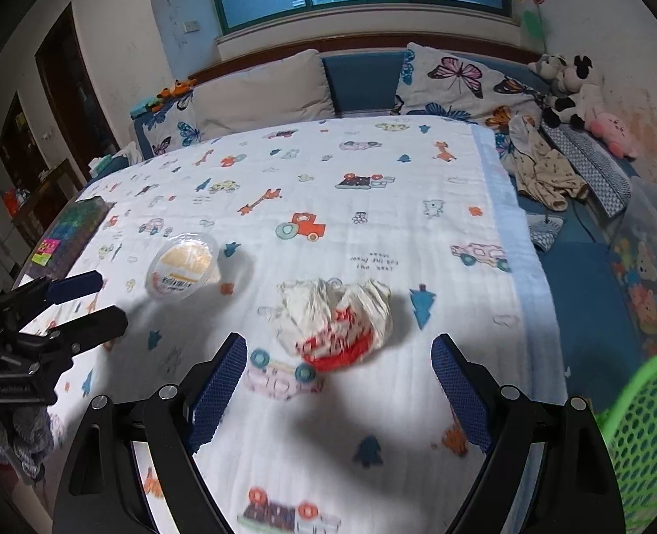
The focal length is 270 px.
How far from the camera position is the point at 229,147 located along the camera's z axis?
0.407 metres

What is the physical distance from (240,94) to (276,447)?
3.767ft

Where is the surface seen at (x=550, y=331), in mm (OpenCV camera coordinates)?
(150, 44, 132)

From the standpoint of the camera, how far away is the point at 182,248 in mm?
203

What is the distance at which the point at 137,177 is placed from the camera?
44.7 centimetres

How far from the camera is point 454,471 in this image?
9.9cm

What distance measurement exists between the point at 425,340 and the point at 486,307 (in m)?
0.050

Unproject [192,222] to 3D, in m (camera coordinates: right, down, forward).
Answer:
(-0.157, -0.051, 0.280)

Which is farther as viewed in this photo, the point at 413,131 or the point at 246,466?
the point at 413,131

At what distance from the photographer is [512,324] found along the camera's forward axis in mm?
144

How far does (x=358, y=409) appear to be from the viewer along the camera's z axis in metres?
0.134

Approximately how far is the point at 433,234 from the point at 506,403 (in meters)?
0.164

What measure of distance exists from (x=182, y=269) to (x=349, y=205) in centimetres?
15.9

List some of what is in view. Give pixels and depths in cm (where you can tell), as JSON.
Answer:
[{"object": "cup", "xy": [183, 266], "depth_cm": 19.7}, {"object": "green mesh basket", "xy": [646, 441]}]

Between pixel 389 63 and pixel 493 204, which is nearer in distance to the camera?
pixel 493 204

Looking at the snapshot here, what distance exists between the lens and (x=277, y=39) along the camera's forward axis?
1.282 metres

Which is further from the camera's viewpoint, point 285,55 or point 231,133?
point 285,55

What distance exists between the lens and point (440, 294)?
17.1cm
